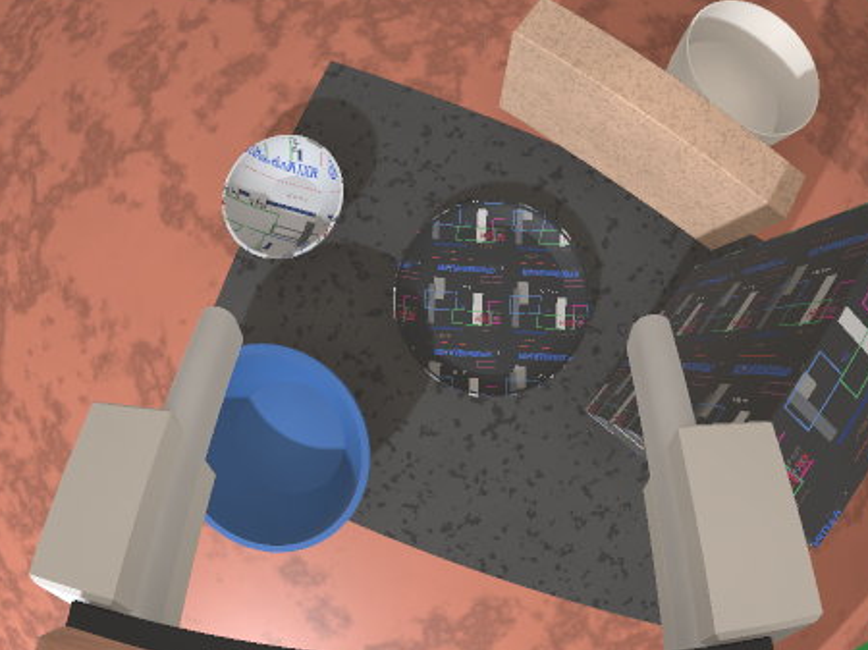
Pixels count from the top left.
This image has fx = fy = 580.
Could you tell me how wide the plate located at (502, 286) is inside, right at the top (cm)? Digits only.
13
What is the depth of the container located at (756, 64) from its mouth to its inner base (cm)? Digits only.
6
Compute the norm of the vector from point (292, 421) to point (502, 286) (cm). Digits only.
17
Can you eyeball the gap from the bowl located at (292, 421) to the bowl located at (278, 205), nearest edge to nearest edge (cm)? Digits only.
6
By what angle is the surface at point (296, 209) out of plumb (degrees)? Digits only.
90
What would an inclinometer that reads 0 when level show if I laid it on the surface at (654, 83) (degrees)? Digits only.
0
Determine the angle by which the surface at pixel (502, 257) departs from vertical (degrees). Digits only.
90
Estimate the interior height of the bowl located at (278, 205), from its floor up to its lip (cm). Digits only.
3
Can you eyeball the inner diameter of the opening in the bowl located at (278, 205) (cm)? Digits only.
8
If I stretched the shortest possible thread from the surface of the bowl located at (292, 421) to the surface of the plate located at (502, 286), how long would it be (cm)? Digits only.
5
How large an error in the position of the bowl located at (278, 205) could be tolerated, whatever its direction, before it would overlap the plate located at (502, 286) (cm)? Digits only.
5
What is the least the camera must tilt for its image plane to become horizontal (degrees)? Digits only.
3
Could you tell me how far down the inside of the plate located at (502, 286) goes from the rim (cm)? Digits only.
1
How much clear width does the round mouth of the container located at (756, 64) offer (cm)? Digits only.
11
